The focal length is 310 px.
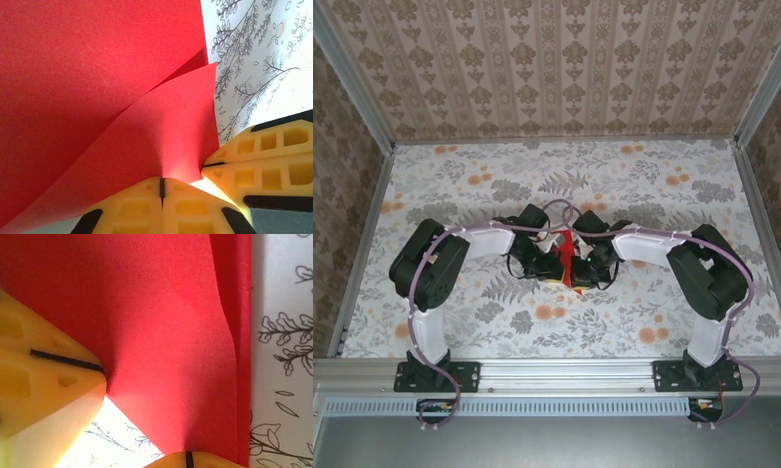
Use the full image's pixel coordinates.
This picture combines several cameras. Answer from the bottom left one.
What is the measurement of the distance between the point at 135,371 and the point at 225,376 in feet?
0.086

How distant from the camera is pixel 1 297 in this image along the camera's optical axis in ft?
0.292

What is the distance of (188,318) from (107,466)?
0.263 feet

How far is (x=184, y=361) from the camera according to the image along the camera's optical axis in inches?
2.90

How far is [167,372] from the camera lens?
0.078 metres

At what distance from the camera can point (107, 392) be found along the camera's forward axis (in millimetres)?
96

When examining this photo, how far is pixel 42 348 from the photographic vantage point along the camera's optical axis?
0.081 meters

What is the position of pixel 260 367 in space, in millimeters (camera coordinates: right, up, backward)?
(23, -4, -66)

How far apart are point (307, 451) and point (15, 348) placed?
7.4 cm

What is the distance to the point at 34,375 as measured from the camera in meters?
0.073

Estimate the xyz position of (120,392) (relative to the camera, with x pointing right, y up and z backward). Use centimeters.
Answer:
(-1.0, -1.2, -9.3)

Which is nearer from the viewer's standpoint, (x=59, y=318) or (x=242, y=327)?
(x=242, y=327)

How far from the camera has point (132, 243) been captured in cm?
6.6

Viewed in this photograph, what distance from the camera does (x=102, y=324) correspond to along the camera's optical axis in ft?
0.270

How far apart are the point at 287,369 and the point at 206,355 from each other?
1.8cm

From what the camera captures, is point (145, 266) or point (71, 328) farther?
point (71, 328)

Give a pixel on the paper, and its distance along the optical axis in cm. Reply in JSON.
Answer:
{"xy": [162, 304], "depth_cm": 6.9}
